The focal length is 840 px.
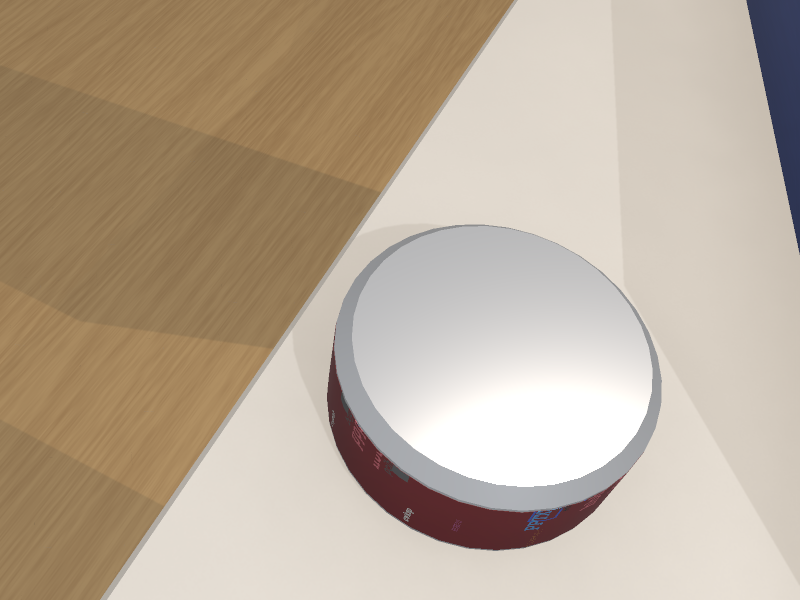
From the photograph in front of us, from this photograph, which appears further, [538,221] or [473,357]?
[538,221]

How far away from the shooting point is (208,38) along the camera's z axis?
1.571 meters

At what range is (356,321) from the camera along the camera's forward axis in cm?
20.9

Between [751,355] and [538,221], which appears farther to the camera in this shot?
[538,221]

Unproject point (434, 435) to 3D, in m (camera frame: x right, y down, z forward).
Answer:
(0.008, 0.031, 0.193)

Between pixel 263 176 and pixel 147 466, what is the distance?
53.2 cm

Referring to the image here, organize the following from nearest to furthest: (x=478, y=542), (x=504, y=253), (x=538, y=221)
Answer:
(x=478, y=542), (x=504, y=253), (x=538, y=221)

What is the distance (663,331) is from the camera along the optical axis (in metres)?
0.265

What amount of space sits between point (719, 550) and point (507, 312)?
8.6 centimetres

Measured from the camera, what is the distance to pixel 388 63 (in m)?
1.601

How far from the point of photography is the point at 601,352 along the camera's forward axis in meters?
0.214

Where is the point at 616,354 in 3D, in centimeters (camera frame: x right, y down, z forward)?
(5.5, 1.4, 21.4)

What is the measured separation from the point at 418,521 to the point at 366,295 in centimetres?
5.8

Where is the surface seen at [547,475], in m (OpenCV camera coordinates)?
(0.034, 0.040, 0.192)

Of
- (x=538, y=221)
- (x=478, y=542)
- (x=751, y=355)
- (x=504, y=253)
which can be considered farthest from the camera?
(x=538, y=221)

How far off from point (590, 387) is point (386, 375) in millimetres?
51

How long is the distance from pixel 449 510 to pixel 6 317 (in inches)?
44.21

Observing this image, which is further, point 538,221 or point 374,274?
point 538,221

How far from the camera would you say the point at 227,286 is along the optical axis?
1250 millimetres

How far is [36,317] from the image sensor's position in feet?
3.855

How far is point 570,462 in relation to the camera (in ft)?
0.637

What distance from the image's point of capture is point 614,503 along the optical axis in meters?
0.228

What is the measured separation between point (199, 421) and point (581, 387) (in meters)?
0.973
